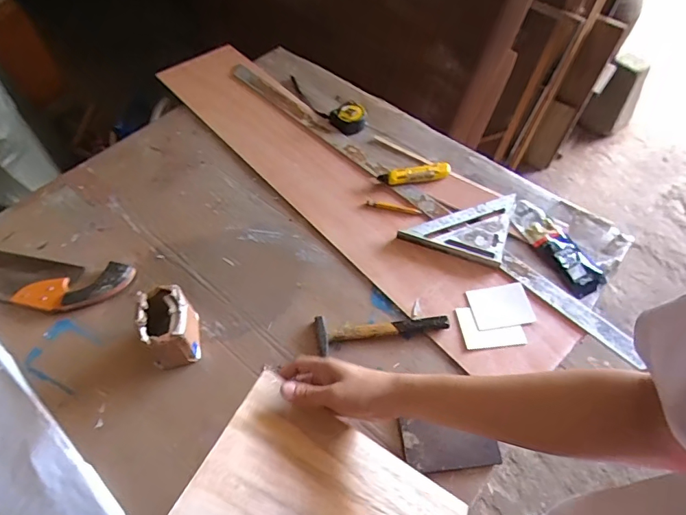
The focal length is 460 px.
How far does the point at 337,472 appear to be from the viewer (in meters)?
0.496

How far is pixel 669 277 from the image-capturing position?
1.721 meters

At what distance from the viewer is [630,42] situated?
2002 millimetres

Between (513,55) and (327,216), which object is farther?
(513,55)

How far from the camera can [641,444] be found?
0.398m

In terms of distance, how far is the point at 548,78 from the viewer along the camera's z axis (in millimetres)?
1620

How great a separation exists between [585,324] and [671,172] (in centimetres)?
179.7

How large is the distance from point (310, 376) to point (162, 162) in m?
0.597

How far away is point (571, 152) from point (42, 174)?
205.0cm

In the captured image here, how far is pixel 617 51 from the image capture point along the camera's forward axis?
1.923m

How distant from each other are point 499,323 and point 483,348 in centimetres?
5.2

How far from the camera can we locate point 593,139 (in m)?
2.140

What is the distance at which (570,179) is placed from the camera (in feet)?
6.510

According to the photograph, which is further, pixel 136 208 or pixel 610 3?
pixel 610 3

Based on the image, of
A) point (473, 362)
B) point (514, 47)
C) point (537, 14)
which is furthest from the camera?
point (514, 47)

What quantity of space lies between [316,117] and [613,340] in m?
0.701

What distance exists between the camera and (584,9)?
165.4 cm

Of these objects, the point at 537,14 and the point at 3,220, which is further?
the point at 537,14

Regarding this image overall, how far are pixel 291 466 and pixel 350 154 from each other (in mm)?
621

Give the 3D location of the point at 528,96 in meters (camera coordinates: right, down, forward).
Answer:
(0.690, -0.598, 1.701)

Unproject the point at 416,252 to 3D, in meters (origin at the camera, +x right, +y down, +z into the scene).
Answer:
(0.128, -0.009, 0.797)

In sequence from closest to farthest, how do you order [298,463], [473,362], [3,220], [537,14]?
[298,463] < [473,362] < [3,220] < [537,14]

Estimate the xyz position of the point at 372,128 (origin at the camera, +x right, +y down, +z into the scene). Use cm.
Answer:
(6.2, -27.5, 97.4)
